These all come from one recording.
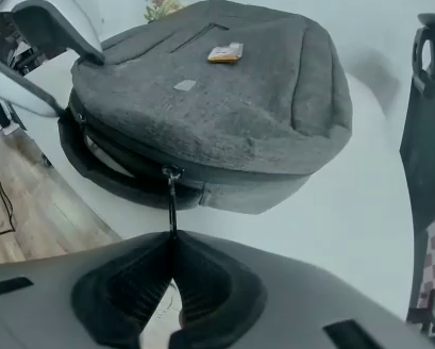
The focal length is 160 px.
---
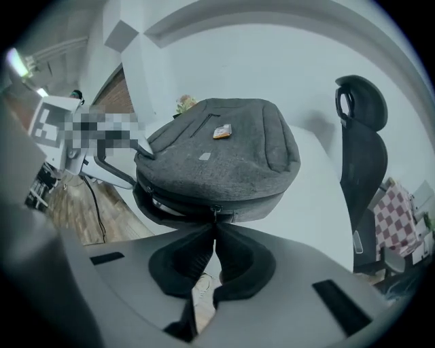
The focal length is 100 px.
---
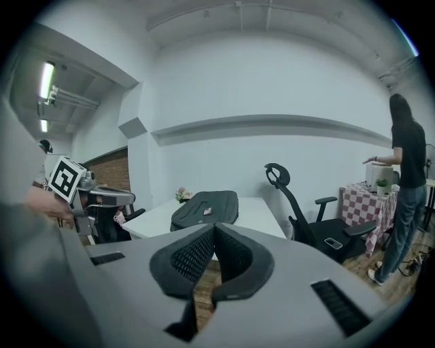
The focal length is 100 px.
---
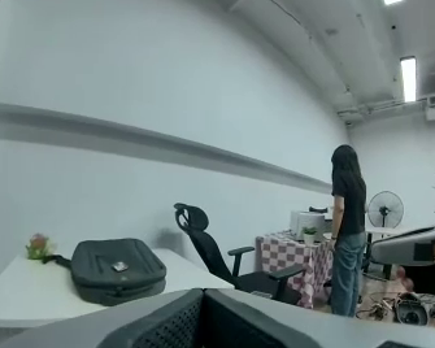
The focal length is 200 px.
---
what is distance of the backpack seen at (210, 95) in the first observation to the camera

14.7 cm

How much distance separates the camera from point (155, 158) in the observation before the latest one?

110.3 cm

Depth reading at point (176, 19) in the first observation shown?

22.1 cm

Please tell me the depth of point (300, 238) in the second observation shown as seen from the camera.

10.5 cm

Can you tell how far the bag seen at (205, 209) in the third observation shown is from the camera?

58.4 cm

